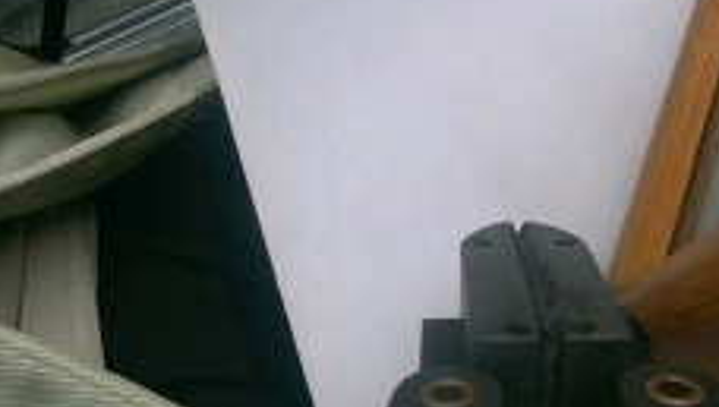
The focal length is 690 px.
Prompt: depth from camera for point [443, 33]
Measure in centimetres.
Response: It's 16.1 centimetres away.

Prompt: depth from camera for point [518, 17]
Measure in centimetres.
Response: It's 15.7 centimetres away.

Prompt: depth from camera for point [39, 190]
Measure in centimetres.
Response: It's 21.0 centimetres away.

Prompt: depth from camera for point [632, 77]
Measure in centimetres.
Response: It's 13.9 centimetres away.

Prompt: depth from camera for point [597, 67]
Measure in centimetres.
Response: It's 14.3 centimetres away.

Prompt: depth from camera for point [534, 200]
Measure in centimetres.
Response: It's 13.2 centimetres away.

